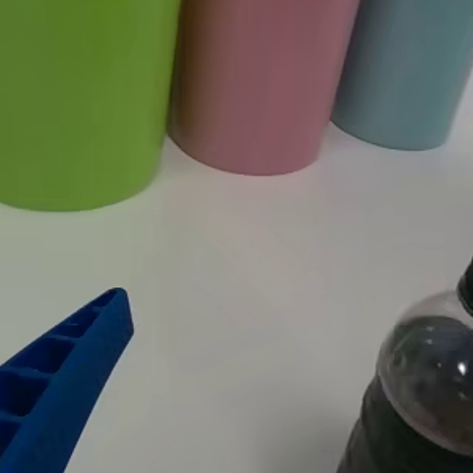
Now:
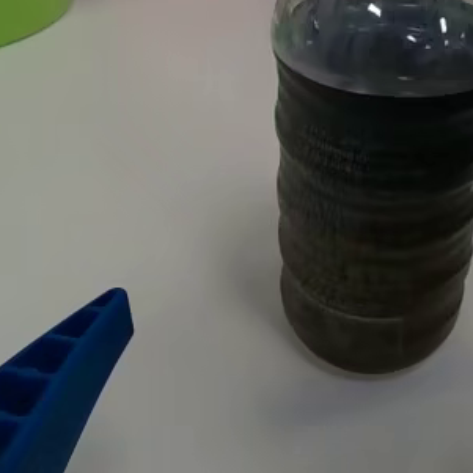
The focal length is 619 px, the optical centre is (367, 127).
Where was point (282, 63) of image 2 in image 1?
[386, 398]
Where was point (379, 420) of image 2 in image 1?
out of view
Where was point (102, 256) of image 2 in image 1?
[174, 456]
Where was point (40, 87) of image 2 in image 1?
[129, 259]
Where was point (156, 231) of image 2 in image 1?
[218, 438]
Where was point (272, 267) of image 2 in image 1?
out of view
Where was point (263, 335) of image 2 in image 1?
out of view
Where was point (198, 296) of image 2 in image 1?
out of view
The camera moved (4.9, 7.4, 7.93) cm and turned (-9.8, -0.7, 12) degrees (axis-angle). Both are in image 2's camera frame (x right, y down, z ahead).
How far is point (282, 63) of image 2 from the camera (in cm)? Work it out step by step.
Match in image 1: (386, 398)
Lens distortion: small
With the camera's turn undone = (386, 398) rotated by (9.8, 0.7, -12) degrees = (434, 271)
Disparity in y = 271 - 63 = 208 px
Pixels from centre = 271 - 127 = 144 px
Depth = (focal length * move down - pixels from centre * move ahead) / disparity = (619 * 7.4 - 144 * 7.93) / 208 = (4580.6 - 1141.92) / 208 = 3438.68 / 208 = 16.5 cm
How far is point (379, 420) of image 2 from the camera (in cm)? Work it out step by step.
Match in image 1: out of view, so can't triangulate
Depth ~ 20.9 cm
